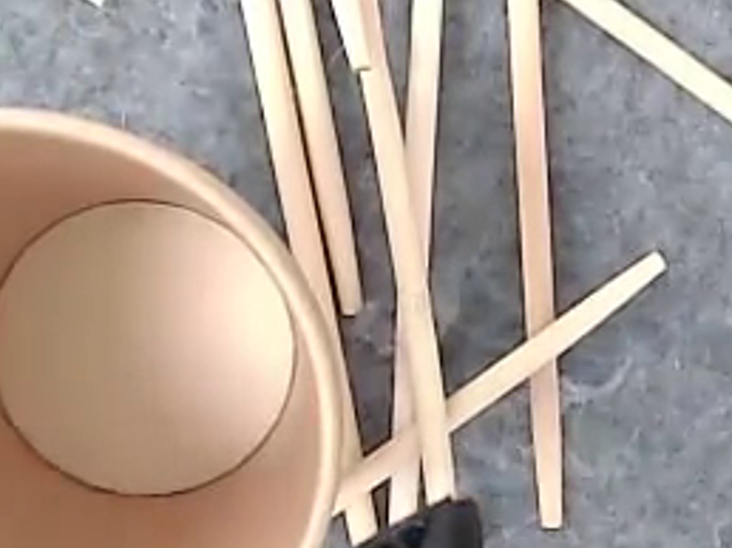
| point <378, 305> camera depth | 24.7 cm |
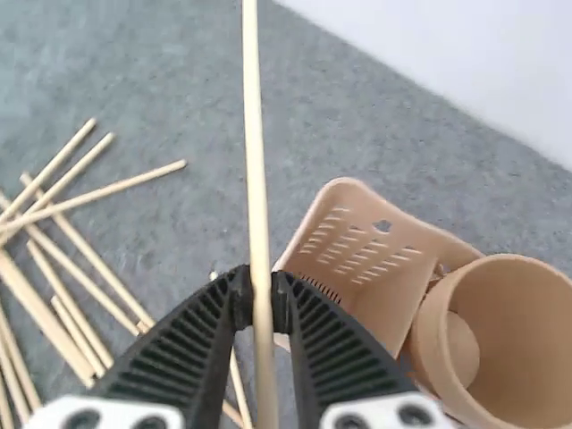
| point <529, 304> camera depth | 20.1 cm |
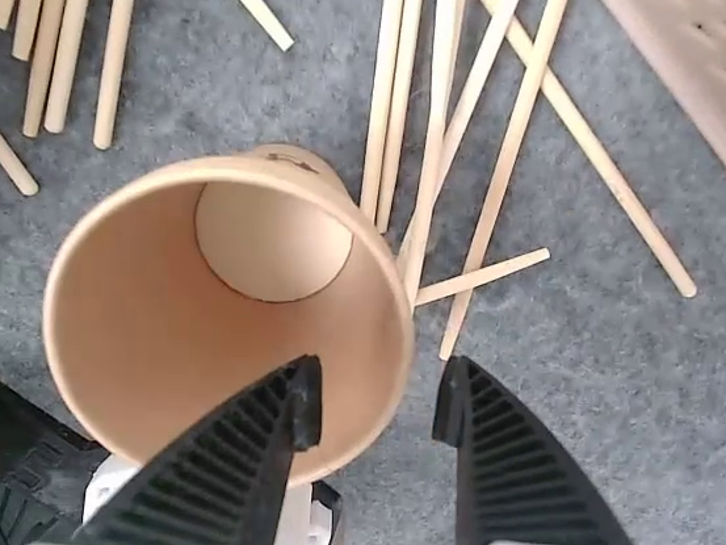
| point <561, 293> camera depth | 22.4 cm |
